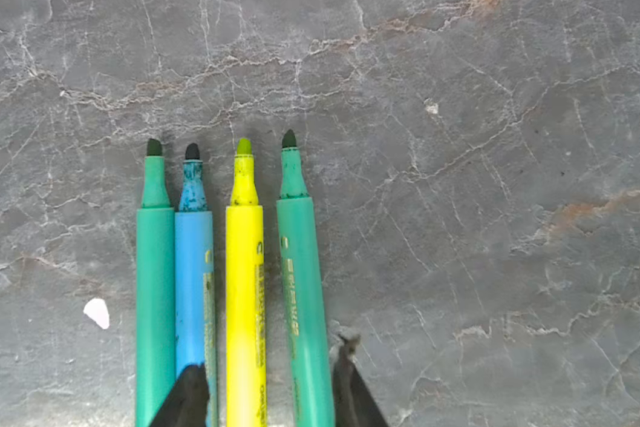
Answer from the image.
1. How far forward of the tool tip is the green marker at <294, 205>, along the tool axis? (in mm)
73 mm ahead.
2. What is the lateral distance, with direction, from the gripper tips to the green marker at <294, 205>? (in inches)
0.5 in right.
